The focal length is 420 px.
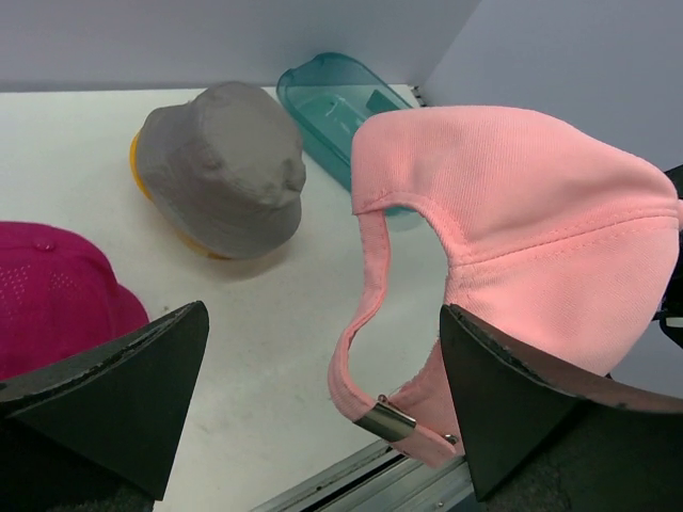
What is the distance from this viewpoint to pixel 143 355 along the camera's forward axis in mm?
100

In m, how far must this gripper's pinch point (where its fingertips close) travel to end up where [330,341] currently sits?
0.52

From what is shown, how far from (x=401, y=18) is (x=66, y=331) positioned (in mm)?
829

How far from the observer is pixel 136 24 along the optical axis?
630 millimetres

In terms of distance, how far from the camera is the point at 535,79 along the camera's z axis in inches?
33.20

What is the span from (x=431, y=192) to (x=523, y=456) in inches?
4.57

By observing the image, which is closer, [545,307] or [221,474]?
[545,307]

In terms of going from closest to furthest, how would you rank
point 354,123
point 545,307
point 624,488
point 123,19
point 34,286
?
point 624,488
point 545,307
point 34,286
point 123,19
point 354,123

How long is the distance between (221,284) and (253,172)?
0.22m

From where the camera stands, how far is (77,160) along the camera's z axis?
632mm

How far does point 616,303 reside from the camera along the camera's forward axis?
15.9 cm

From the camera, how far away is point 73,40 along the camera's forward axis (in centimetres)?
61.2

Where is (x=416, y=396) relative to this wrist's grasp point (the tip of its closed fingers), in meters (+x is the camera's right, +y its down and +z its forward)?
(0.035, 0.035, 0.013)

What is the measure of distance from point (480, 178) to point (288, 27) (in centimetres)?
71.8

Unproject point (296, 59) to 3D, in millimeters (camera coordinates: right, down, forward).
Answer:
(-86, -401, 831)

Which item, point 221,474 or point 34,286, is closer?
point 34,286

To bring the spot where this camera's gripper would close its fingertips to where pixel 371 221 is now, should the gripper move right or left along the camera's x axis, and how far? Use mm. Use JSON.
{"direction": "right", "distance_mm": 20}

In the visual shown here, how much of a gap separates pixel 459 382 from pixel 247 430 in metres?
0.50

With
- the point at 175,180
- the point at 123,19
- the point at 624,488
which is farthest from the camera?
the point at 123,19

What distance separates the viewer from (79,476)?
0.08 meters

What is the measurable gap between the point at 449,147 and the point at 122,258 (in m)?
0.55

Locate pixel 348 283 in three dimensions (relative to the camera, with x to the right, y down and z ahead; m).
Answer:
(0.016, 0.038, 0.722)

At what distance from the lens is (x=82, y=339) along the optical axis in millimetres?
360

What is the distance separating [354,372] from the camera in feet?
2.15

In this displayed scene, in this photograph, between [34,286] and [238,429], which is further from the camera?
[238,429]

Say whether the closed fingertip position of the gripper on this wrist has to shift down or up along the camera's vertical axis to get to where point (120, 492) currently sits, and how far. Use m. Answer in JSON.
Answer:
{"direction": "down", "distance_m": 0.033}

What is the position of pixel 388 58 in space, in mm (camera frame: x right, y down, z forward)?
(112, -458, 943)
